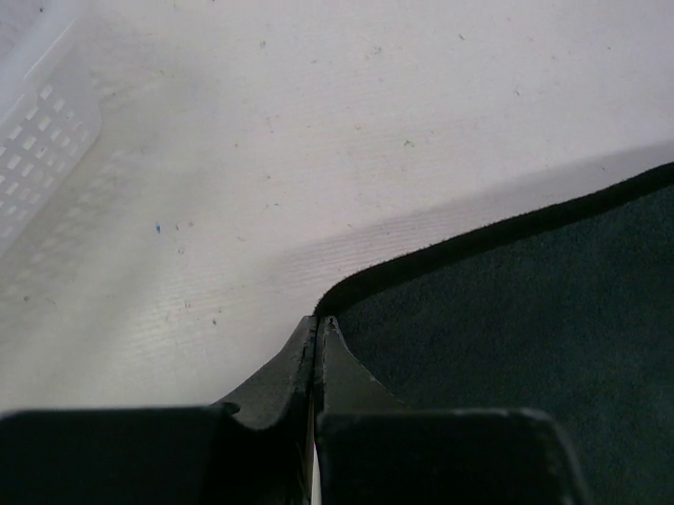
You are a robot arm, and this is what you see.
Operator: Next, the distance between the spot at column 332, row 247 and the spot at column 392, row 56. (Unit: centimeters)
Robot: 13.5
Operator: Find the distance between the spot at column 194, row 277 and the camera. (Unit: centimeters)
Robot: 23.1
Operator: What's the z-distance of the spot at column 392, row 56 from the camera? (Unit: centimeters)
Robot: 26.9
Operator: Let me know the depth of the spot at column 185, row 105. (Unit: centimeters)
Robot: 24.9
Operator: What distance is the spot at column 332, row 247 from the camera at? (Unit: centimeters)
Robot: 24.1
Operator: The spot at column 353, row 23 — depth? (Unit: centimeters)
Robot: 27.1
